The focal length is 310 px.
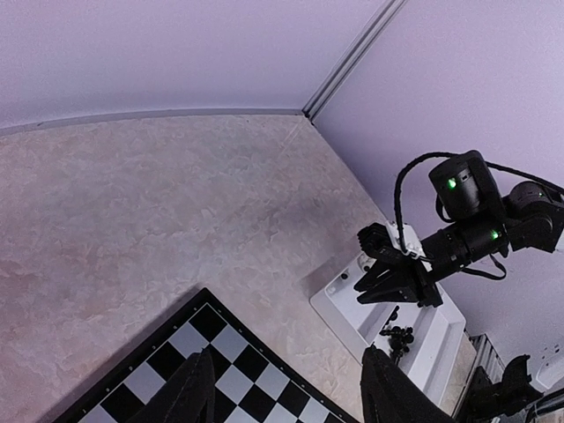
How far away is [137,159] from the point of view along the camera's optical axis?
405mm

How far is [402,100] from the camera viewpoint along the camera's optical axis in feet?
2.116

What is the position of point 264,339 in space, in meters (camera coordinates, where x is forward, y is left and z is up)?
(0.347, 0.021, -0.151)

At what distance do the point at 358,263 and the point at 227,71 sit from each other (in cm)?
42.0

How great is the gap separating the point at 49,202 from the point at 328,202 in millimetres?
458

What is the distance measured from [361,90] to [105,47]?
1.885ft

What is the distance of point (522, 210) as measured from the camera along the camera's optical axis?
0.943 ft

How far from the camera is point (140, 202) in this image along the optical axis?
0.368 m

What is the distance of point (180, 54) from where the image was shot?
0.440 meters

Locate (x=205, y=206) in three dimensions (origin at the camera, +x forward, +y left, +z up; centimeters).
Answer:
(42.2, 10.7, 0.7)

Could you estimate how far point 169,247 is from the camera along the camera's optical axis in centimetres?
35.6

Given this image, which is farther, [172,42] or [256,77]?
[256,77]

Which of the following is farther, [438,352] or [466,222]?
[438,352]

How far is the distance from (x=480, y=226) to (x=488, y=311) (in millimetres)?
441

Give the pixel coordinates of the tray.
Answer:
(348, 312)

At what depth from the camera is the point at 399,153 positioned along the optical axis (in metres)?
0.684

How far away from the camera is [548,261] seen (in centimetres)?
48.8

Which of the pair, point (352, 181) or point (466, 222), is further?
point (352, 181)
